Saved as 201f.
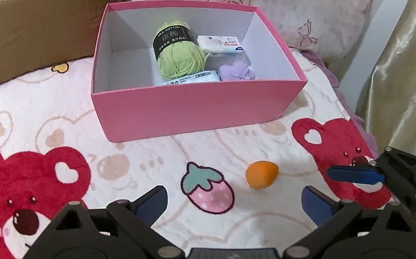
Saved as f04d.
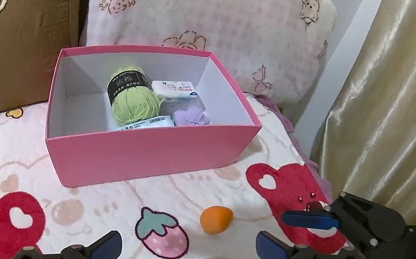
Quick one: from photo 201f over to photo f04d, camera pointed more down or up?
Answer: Up.
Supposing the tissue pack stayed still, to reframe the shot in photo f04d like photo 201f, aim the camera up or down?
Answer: Down.
